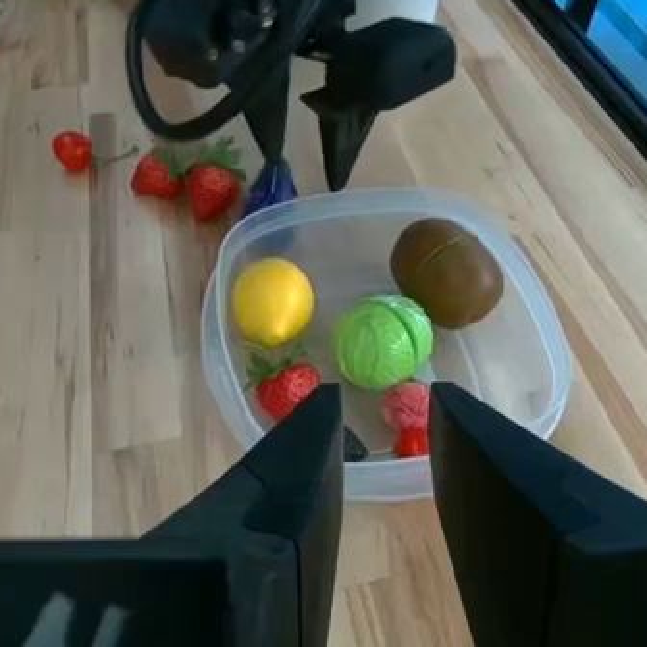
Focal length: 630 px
### If the camera photo were rotated 360 degrees, which side of the yellow lemon would the green ball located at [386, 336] appear on: right or left?
right

### Which side of the green ball needs a block so the yellow lemon can't slide sideways into it, right or left, from the camera's view?
left

